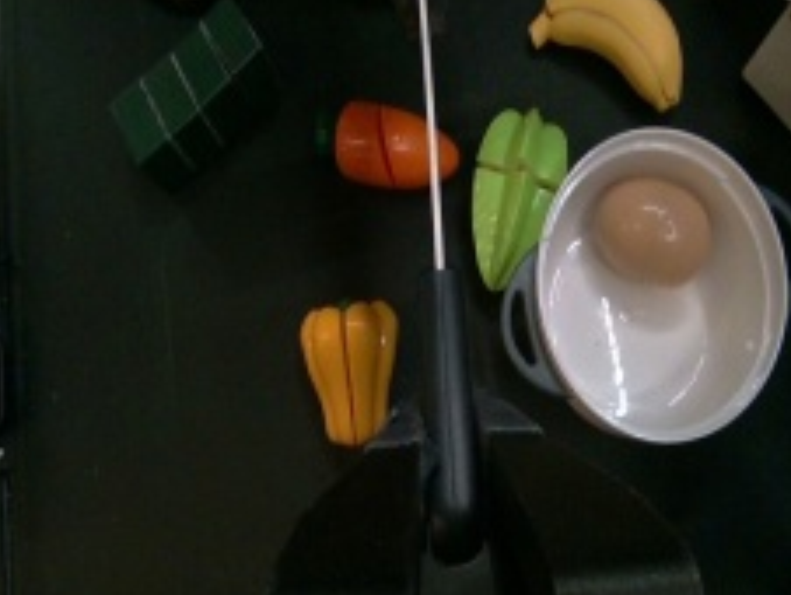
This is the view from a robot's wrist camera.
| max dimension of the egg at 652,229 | 6 cm |
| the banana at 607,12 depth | 30 cm |
